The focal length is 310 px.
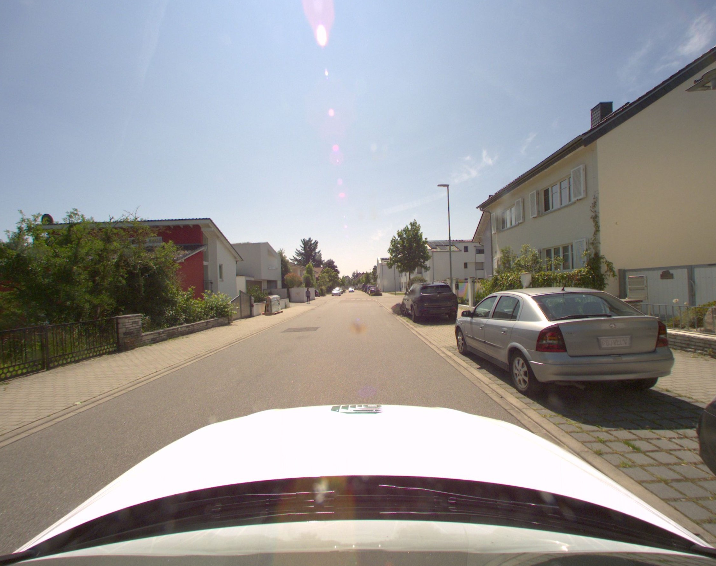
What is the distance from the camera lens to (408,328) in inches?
472

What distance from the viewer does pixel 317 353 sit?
7.42 meters

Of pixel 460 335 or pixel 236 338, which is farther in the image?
pixel 236 338

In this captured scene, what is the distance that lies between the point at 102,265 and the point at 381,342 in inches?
388

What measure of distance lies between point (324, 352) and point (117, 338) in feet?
21.5

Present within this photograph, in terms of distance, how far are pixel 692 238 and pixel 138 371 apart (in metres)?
18.2

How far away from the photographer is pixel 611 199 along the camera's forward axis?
11.9 meters

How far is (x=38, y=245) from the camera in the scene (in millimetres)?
9131

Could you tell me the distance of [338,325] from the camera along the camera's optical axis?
42.7ft

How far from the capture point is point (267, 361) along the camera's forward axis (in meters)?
6.72

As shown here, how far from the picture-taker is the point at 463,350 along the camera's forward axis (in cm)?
680

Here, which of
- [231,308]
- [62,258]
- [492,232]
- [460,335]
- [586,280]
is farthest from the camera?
[492,232]

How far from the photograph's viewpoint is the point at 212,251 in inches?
891

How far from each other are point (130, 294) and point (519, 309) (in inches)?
477

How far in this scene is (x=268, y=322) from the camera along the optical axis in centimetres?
1547

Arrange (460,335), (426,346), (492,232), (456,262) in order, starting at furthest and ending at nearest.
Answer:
(456,262)
(492,232)
(426,346)
(460,335)

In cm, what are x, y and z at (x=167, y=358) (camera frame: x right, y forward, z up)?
(-464, 740, -182)

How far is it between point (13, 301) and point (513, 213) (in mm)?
21908

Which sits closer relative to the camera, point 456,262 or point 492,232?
point 492,232

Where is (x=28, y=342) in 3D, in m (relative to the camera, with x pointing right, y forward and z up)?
(-8.57, 7.87, -1.53)

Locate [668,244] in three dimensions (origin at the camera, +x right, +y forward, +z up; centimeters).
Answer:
(1164, 1191, 139)

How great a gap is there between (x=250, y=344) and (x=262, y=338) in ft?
4.52

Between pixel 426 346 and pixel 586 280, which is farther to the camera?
pixel 586 280
